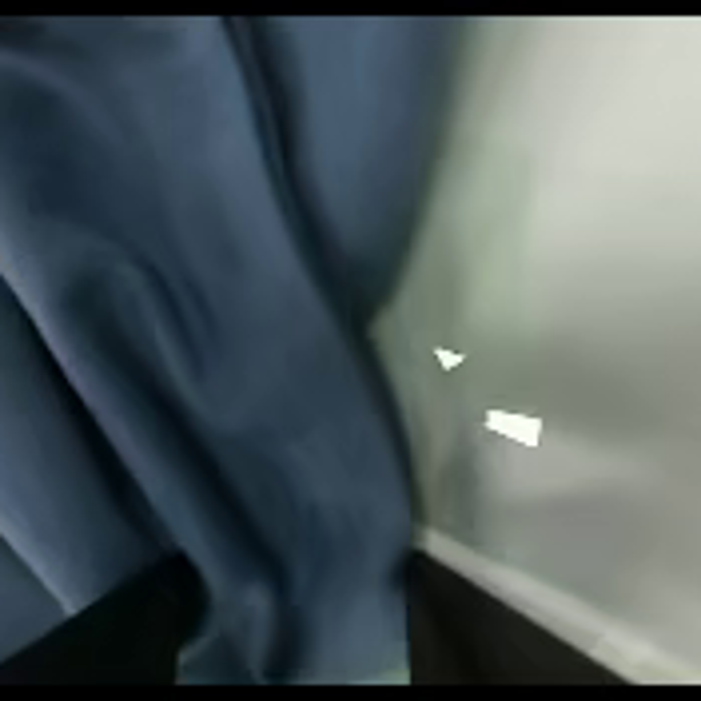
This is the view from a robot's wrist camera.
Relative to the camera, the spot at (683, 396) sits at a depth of 131mm.
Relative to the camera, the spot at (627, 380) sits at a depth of 136mm.
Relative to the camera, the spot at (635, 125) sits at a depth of 121mm.
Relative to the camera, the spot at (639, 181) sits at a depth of 123mm.
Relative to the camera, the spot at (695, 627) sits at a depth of 146mm.
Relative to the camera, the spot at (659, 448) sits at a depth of 137mm.
